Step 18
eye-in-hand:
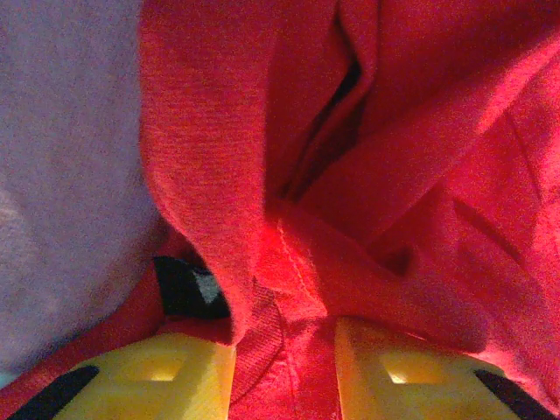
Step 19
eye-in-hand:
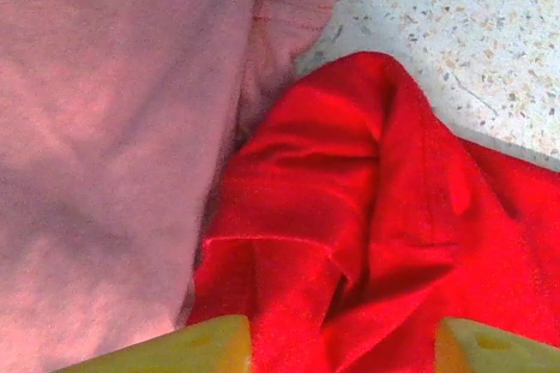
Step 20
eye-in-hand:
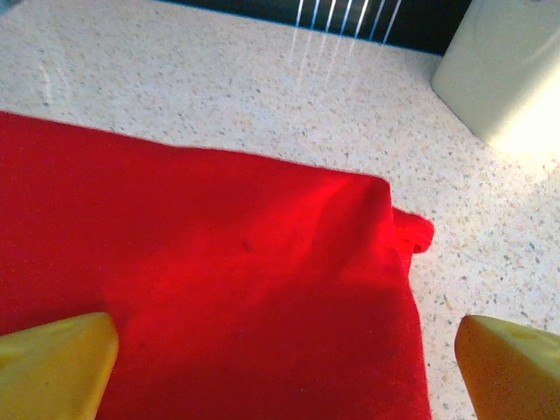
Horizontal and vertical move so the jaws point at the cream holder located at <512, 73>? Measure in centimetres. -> right by 17.5 cm, then up by 4.8 cm
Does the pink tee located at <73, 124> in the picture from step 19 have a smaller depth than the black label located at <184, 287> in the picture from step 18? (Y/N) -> N
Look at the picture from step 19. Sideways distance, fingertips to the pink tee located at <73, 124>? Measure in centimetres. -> left by 9.1 cm
